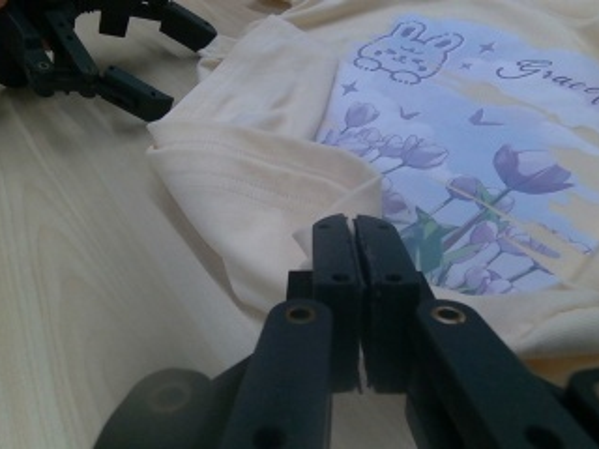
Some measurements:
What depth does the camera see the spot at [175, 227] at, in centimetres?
20.8 cm
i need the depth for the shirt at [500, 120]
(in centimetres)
22.1 cm
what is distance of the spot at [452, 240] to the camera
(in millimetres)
178 mm
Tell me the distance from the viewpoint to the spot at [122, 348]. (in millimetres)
169 mm
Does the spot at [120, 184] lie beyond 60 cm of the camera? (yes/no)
no
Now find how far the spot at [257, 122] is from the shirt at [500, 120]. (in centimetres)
13.5 cm
